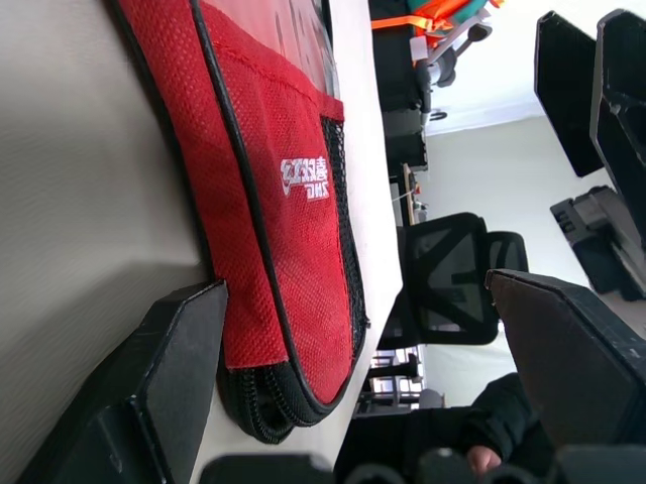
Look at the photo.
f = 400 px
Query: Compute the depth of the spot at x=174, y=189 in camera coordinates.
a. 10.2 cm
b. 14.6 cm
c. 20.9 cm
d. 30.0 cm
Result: a. 10.2 cm
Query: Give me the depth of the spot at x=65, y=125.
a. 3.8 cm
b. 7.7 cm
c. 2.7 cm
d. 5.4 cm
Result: b. 7.7 cm
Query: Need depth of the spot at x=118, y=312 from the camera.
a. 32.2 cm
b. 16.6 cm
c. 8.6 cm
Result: c. 8.6 cm
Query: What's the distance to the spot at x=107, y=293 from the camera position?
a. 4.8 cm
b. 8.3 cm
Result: b. 8.3 cm
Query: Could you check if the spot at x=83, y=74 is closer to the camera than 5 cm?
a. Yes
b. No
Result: b. No
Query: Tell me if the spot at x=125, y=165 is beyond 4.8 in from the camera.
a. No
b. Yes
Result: a. No
